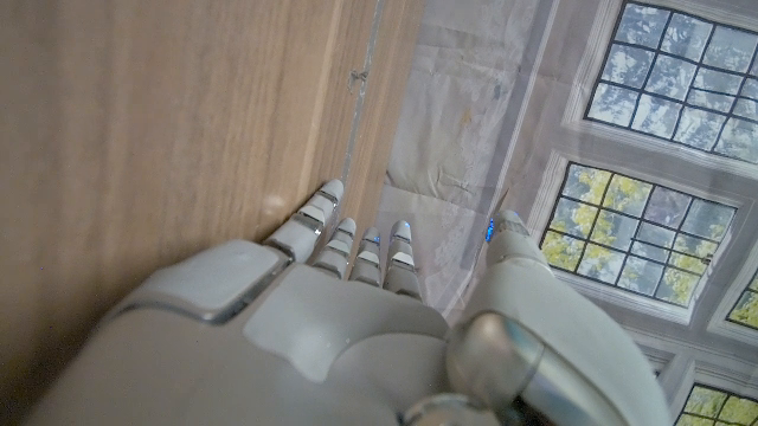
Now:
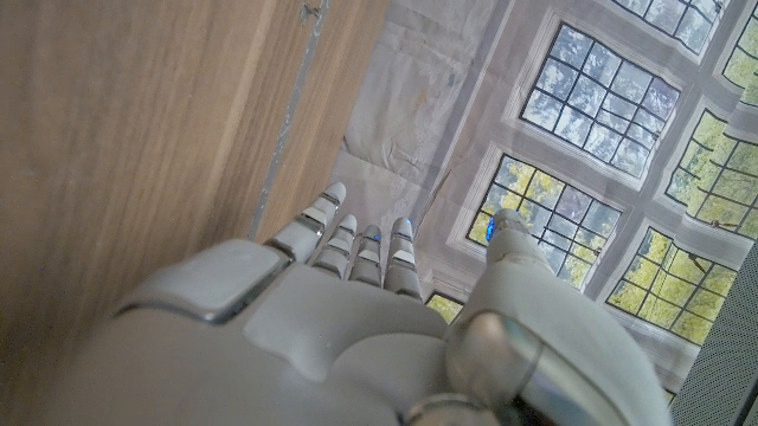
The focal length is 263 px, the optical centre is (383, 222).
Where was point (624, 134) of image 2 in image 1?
[729, 113]
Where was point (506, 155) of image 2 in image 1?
[572, 163]
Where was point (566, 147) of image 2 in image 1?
[650, 142]
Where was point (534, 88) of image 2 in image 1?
[599, 81]
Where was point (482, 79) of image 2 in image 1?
[533, 84]
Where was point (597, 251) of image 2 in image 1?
[707, 259]
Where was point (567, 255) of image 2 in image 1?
[666, 267]
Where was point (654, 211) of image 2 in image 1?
out of view
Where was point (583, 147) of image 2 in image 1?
[672, 138]
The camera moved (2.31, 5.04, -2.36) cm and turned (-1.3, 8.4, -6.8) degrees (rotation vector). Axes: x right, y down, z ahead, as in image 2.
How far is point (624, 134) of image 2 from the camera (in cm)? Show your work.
Same point in image 1: (729, 113)
Lens distortion: small, but non-square pixels can throw off triangulation
Depth by eye ≈ 49.9 cm
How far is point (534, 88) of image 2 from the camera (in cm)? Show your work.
Same point in image 1: (599, 81)
Lens distortion: small, but non-square pixels can throw off triangulation
Depth by eye ≈ 48.3 cm
